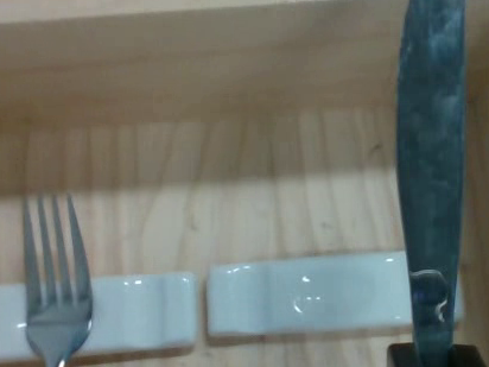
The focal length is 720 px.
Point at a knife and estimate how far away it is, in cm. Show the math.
Location: (430, 172)
Opposite edges: (398, 185), (463, 185)
Apparent size = 463 - 398 = 65 px
Actual size ~ 1.5 cm
Distance from the camera = focal length * actual size / apparent size = 720 * 1.5 / 65 = 16.6 cm
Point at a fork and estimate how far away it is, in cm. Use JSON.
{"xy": [54, 328], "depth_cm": 31.0}
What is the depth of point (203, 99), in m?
0.333
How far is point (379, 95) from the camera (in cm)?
34.3
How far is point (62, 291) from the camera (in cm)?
31.5
